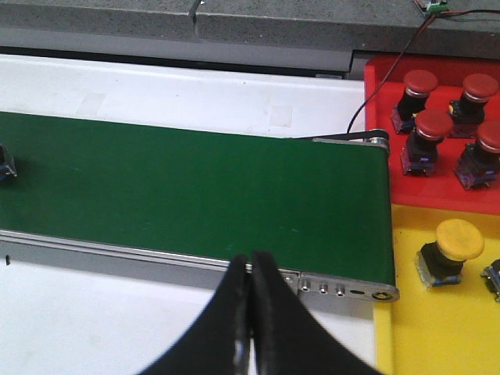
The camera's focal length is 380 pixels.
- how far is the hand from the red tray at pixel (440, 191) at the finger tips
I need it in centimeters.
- Around 39.1 centimeters, I'd say.
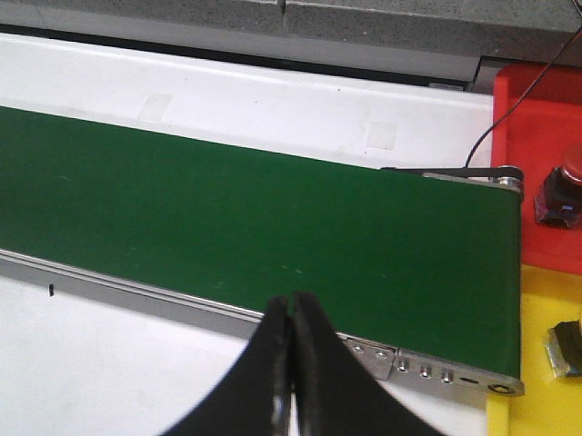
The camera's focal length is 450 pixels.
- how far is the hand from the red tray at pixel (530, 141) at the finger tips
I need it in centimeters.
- Around 44.4 centimeters, I'd say.
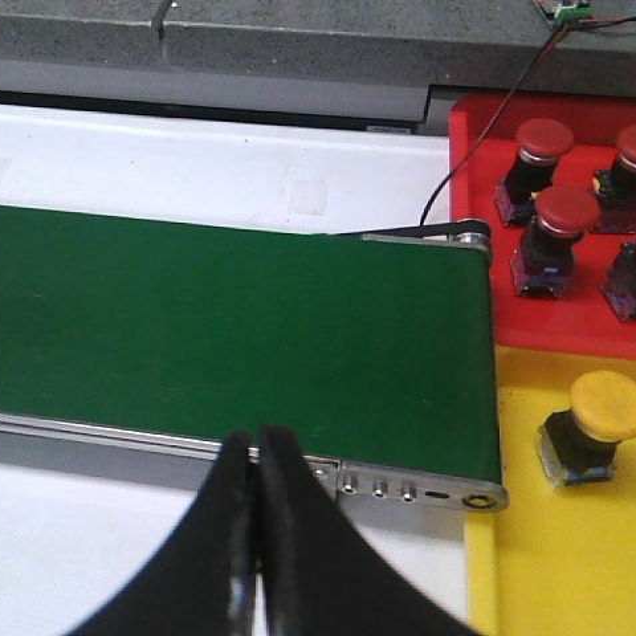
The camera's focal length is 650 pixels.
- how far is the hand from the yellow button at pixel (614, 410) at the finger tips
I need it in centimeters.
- Around 27.0 centimeters, I'd say.
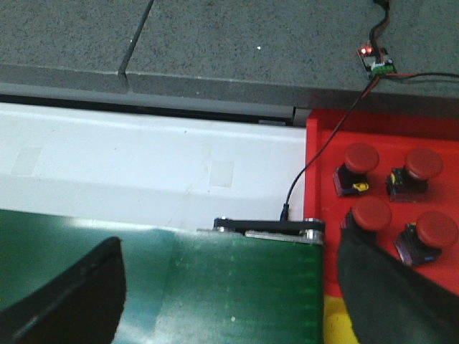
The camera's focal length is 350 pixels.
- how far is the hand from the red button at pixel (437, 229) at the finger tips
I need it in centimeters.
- Around 29.8 centimeters, I'd say.
